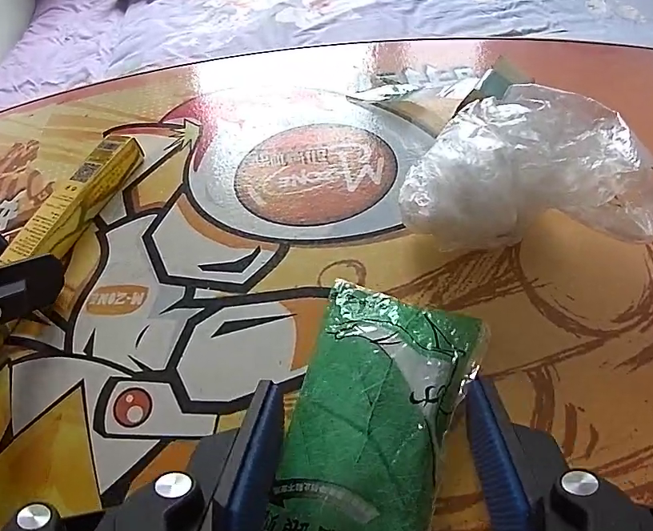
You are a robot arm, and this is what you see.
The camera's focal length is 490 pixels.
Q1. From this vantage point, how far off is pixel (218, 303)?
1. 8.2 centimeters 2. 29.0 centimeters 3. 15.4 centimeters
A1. 3

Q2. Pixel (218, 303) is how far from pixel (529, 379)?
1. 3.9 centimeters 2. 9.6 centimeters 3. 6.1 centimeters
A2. 2

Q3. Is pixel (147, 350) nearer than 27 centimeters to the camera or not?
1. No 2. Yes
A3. 2

